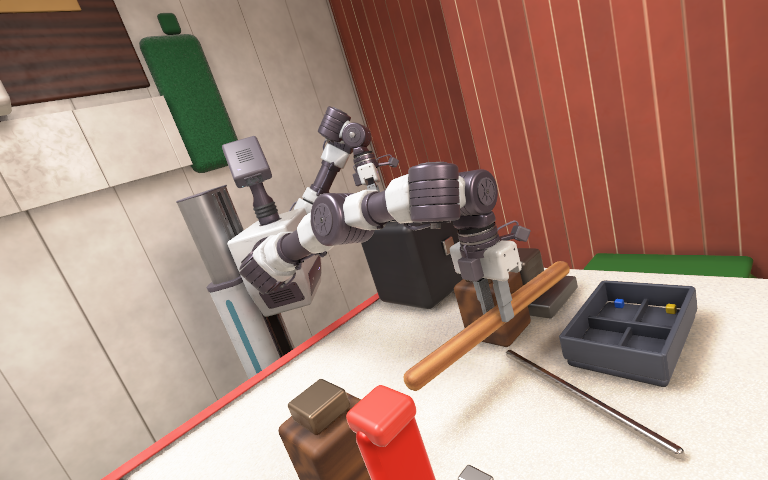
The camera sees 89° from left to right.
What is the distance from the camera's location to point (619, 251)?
1.36 m

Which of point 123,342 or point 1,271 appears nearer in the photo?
point 1,271

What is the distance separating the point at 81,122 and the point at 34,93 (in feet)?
0.52

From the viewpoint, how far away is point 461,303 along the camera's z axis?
2.565 feet

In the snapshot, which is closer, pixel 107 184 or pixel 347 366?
pixel 347 366

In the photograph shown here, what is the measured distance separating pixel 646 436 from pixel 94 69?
79.30 inches

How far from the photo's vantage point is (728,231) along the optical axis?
1.13 m

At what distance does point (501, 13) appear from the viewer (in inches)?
52.04

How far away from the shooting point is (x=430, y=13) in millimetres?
1881

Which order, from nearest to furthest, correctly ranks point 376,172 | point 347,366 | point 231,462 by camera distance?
point 231,462
point 347,366
point 376,172

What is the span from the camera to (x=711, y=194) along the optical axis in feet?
3.68

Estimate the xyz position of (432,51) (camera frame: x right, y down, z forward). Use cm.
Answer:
(24.0, -93.2, 195.3)

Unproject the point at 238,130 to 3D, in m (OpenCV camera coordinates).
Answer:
(-0.713, -0.537, 1.936)

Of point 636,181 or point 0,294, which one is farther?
point 0,294

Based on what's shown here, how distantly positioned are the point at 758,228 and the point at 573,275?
1.970ft

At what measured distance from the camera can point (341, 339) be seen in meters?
0.98

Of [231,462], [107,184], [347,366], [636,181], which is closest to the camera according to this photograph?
[231,462]

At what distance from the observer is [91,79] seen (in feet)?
5.04

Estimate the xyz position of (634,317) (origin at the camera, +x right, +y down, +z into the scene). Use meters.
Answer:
(0.426, 0.132, 0.671)

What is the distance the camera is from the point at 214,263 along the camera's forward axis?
1125 millimetres

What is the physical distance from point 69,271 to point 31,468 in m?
0.71

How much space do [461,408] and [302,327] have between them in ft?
5.41

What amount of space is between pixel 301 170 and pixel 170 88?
714mm
